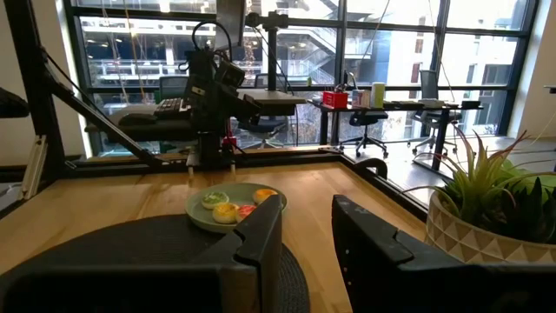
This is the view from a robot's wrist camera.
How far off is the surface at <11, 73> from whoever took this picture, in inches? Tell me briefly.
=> Looking through the camera, the surface at <11, 73> is about 83.5 inches away.
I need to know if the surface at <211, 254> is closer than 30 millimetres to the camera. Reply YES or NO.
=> NO.
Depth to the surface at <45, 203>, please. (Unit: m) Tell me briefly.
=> Looking through the camera, the surface at <45, 203> is about 0.542 metres away.
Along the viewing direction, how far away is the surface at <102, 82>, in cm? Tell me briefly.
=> From the viewpoint of this photo, the surface at <102, 82> is 263.4 centimetres away.
